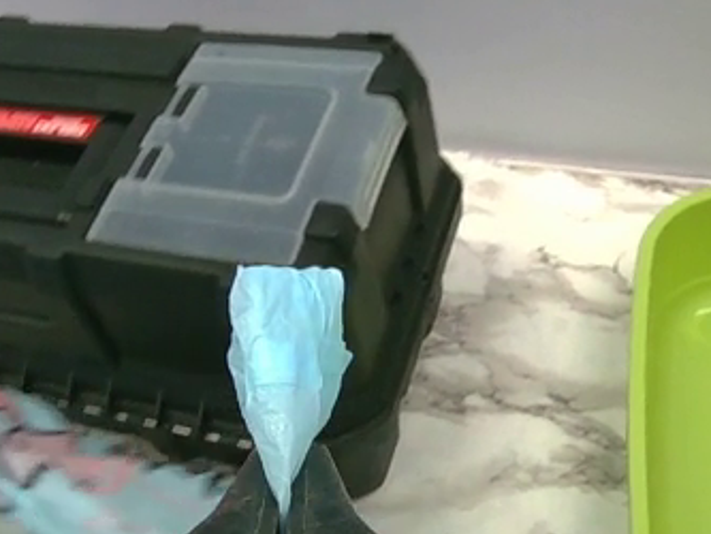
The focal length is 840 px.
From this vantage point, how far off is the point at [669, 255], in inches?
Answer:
It's roughly 20 inches from the lens.
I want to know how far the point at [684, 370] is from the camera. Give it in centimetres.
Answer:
Estimated at 52 centimetres.
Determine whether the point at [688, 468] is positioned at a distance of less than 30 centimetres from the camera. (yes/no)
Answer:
No
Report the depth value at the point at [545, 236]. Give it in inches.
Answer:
It's about 24 inches away.
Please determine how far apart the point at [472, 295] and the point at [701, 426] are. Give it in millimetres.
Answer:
171 millimetres
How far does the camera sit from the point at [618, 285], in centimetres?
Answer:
That's 58 centimetres.
